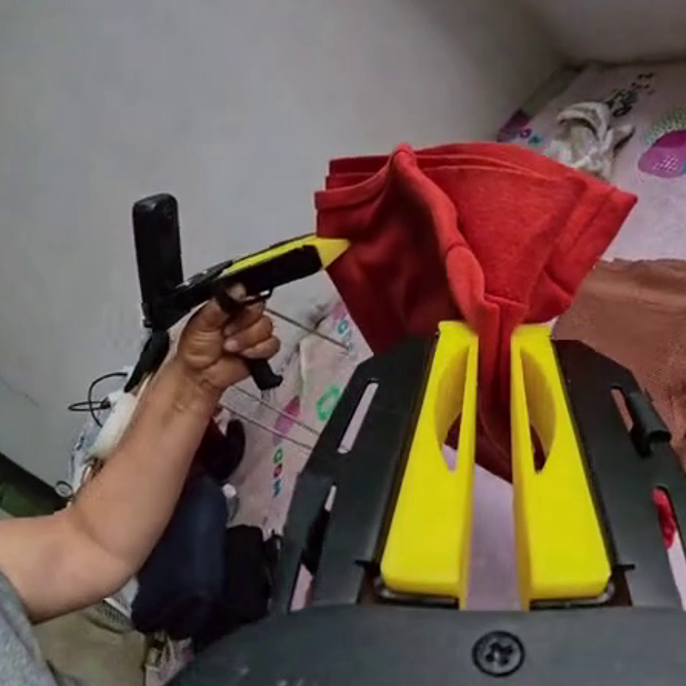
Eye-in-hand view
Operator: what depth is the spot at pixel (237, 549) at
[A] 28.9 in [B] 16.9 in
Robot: A
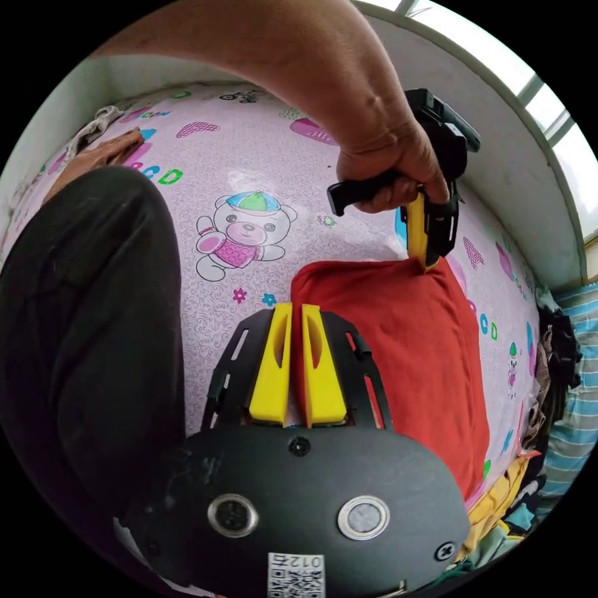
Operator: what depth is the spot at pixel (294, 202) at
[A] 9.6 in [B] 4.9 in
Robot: A
